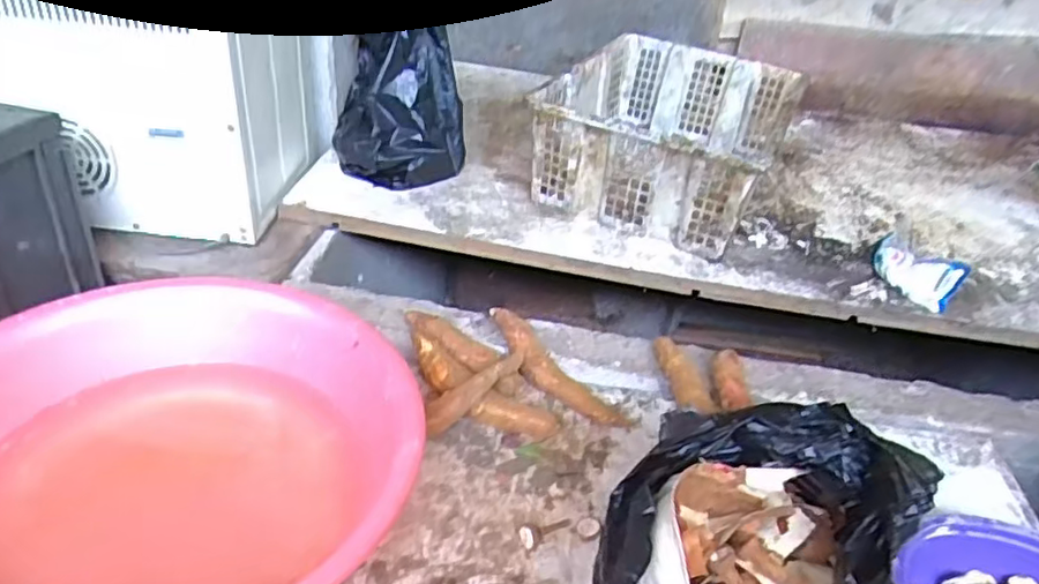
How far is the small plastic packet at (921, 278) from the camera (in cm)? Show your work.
Edge pixels: (873, 247), (962, 285)
Real size ~ 13.2 cm
Apparent size = sqrt((962 - 873)**2 + (285 - 247)**2) = 97 px
Focal length ~ 720 px
Distance from the camera = focal length * real size / apparent size = 720 * 13.2 / 97 = 98.0 cm
